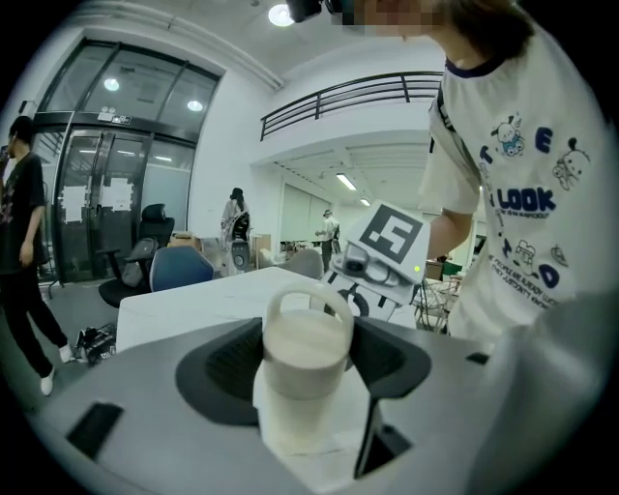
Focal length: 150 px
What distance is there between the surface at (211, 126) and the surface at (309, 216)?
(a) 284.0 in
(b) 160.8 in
b
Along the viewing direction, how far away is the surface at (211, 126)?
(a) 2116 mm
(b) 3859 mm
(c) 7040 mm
a
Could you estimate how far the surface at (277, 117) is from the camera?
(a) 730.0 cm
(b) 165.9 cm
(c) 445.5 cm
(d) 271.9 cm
d
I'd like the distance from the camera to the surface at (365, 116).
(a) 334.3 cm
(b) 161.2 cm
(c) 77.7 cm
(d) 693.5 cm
b
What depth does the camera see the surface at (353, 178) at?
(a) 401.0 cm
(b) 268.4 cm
a
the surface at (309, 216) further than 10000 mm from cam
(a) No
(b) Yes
a
